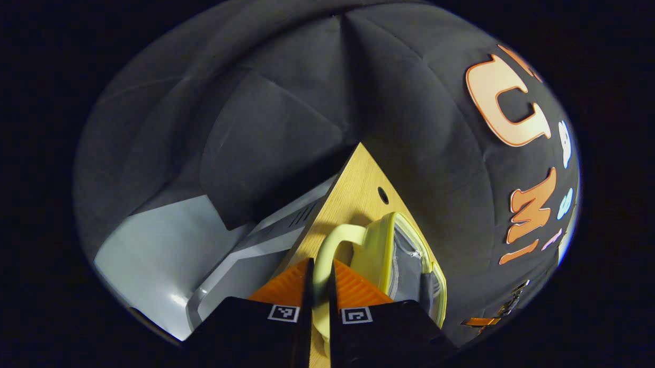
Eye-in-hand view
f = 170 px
The vector from the point at (x=278, y=69) to the lid-side handle near (x=330, y=254) has a length of 51.6 cm.
The vector from the point at (x=356, y=66) to the point at (x=320, y=72) has a length of 10.3 cm.
The vector from the point at (x=408, y=208) to the point at (x=264, y=145) has a length of 54.6 cm.
The vector from the point at (x=460, y=215) to the point at (x=316, y=237) has a length of 51.1 cm.
Subtracting the depth of the lid-side handle near (x=330, y=254) from that of the point at (x=356, y=66) gives 22.5 cm.
Along the camera's viewing axis, the point at (x=320, y=72) is 38.3 cm out.
Relative to the camera, the point at (x=264, y=145) sits at a depth of 51.5 cm.
